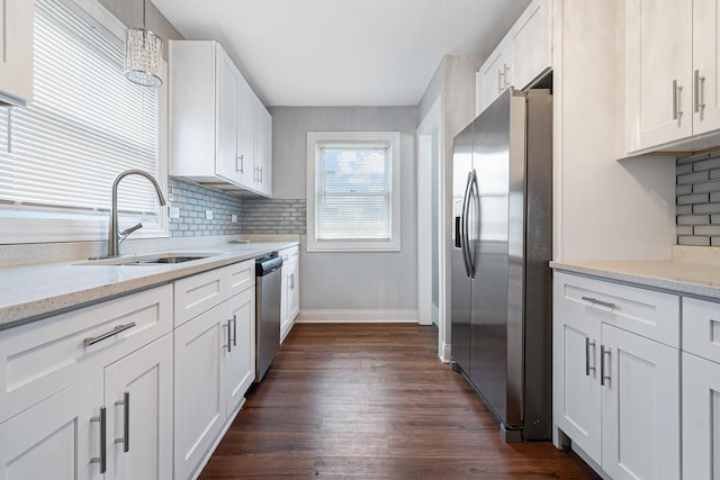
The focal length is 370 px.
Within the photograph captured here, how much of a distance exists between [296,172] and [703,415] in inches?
153

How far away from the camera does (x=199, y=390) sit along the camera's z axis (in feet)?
5.08

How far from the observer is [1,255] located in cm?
137

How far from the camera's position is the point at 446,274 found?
306cm

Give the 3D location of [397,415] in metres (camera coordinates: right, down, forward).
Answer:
(0.22, 1.02, 2.14)

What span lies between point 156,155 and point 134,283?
1.74 meters

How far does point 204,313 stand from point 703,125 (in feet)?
6.89

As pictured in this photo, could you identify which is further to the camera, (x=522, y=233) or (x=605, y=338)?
(x=522, y=233)

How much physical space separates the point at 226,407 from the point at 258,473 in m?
0.39

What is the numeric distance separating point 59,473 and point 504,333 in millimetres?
1810

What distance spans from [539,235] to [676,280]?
735mm

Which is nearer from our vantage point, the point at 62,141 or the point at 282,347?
the point at 62,141

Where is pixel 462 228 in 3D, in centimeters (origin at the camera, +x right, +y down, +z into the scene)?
(68, -7, 244)

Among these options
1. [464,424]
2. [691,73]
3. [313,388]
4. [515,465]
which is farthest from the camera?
[313,388]

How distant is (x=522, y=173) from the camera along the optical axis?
6.09ft

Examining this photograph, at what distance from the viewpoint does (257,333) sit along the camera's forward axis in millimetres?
2402

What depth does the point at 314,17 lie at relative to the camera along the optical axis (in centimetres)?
249

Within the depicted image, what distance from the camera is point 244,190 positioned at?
11.8 ft

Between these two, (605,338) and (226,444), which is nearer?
(605,338)

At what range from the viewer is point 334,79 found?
3.51m

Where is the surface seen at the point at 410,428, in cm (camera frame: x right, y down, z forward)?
(27, 103, 200)

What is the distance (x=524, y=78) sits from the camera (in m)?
2.11

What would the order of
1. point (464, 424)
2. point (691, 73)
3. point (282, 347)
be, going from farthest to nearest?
point (282, 347), point (464, 424), point (691, 73)
